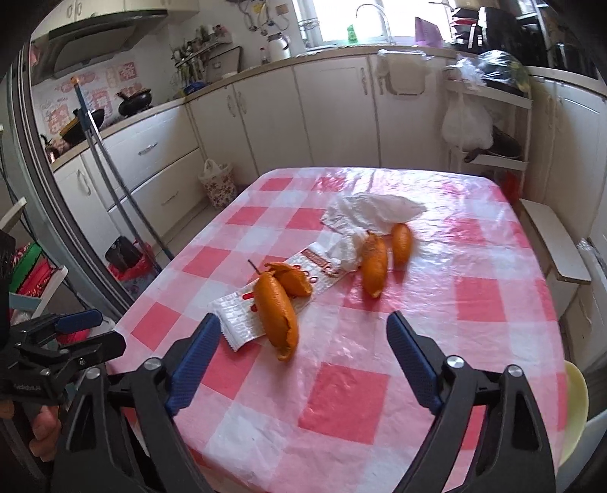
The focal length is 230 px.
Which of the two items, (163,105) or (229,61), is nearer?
(163,105)

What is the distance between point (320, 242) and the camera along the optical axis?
0.953 ft

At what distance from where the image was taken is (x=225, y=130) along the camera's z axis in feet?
4.001

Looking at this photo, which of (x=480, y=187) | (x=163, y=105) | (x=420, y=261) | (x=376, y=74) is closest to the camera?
(x=420, y=261)

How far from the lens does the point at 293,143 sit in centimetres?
117.5

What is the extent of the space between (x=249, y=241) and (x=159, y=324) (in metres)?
0.164

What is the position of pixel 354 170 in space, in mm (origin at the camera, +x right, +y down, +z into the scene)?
(101, -166, 438)

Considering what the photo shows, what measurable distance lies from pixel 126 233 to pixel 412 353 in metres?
1.279

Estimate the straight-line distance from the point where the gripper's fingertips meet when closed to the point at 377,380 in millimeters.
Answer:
82

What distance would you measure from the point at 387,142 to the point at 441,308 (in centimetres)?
104.4

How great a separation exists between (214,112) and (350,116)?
2.650 feet

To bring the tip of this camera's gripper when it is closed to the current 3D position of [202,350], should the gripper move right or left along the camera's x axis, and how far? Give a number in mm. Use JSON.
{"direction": "left", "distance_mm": 44}

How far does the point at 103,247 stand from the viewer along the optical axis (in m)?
0.803

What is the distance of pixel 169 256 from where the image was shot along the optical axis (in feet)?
2.478

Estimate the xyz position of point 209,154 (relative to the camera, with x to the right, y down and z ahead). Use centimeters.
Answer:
(-62.2, -65.9, 136.7)

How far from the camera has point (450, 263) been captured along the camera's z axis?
0.717 feet

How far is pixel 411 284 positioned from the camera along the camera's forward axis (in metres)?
0.212

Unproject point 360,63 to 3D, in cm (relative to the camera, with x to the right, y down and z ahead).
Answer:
(25.8, -86.0, 77.0)

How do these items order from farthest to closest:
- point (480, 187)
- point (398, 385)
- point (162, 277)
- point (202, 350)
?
point (480, 187) > point (162, 277) > point (398, 385) > point (202, 350)

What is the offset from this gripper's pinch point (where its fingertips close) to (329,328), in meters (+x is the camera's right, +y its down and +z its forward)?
(0.021, 0.029, 0.066)

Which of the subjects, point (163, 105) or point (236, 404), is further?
point (163, 105)

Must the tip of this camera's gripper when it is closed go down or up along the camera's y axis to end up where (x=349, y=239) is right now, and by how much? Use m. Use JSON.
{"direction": "up", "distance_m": 0.052}

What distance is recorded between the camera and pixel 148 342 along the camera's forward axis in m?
0.205

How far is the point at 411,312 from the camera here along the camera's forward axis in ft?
0.619

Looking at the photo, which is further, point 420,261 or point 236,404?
point 420,261

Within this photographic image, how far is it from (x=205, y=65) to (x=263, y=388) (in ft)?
6.687

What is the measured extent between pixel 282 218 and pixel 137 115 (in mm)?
1201
